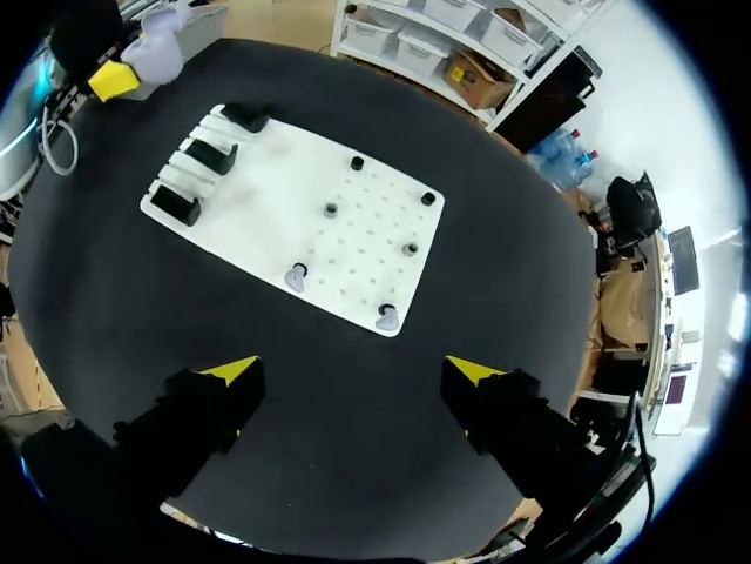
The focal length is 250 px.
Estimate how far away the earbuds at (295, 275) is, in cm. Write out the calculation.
True span ~ 2.1 cm
Edge pixels: (292, 291), (298, 263)
Apparent span = sqrt((298 - 292)**2 + (291 - 263)**2) = 29 px
Depth = focal length * true span / apparent span = 250 * 2.1 / 29 = 18.1 cm
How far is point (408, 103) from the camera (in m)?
0.28
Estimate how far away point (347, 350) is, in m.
0.21
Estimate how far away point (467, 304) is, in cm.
24.0
